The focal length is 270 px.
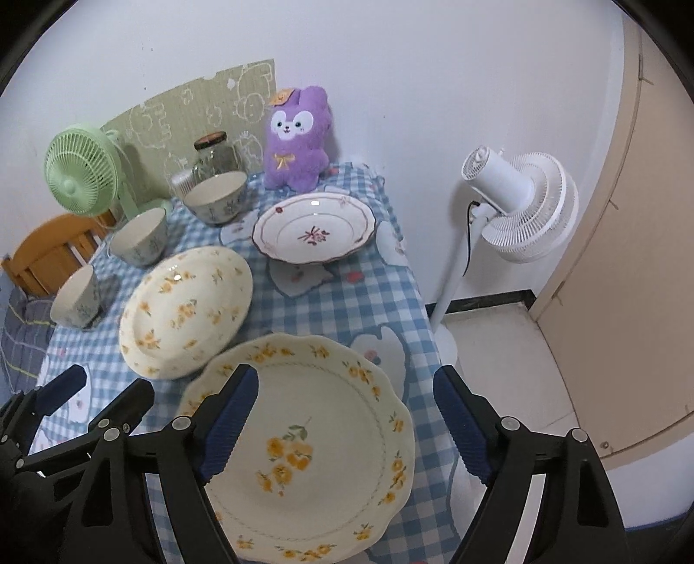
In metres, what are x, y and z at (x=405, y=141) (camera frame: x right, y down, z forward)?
(0.144, -0.373, 0.548)

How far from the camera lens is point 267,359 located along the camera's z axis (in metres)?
0.25

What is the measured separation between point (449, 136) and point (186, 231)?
24.97 inches

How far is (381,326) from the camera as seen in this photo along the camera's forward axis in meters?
0.29

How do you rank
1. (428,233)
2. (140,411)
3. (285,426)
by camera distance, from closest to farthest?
(140,411) → (285,426) → (428,233)

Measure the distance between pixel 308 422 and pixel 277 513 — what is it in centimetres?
9.1

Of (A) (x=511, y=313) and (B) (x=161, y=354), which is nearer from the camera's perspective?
(B) (x=161, y=354)

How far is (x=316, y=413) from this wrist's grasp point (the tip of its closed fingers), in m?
0.11

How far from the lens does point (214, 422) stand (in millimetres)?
75

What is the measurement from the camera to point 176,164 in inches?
19.55

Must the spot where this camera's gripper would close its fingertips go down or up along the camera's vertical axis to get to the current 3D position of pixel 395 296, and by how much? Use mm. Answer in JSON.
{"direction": "up", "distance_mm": 38}

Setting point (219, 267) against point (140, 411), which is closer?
point (140, 411)

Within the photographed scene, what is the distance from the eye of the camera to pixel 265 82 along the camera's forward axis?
1.320 ft

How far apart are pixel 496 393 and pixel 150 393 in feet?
3.69

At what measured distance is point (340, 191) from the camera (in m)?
0.47

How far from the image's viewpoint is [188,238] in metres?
0.43

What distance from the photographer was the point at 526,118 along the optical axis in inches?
18.76

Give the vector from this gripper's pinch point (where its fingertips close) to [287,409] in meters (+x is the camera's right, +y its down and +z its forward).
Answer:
(-0.054, 0.065, 0.096)

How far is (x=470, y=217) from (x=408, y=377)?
470 millimetres

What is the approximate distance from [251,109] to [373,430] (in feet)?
2.00

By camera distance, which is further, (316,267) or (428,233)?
(428,233)

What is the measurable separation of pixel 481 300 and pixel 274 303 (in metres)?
1.07

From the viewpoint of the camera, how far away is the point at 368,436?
0.20 m

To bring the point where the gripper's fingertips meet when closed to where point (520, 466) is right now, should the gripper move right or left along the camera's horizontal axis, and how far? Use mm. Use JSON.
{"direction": "right", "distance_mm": 49}

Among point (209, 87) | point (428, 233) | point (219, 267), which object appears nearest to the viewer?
point (219, 267)

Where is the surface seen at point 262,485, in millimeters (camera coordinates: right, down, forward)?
(-72, 163, 182)

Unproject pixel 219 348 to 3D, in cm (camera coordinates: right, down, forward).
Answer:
(-12.7, 5.1, 24.6)
